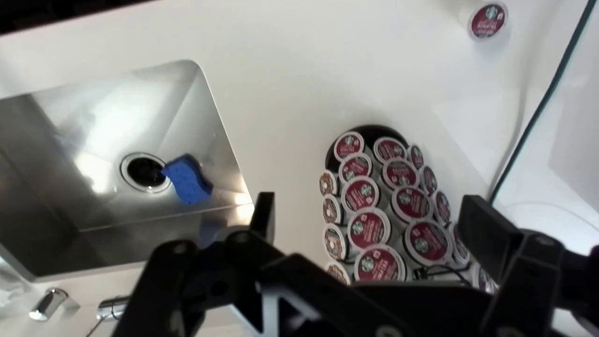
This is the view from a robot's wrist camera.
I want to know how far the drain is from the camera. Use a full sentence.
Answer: The drain sits 811 mm from the camera.
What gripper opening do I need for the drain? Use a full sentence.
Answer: The physical width of the drain comes out to 110 mm.
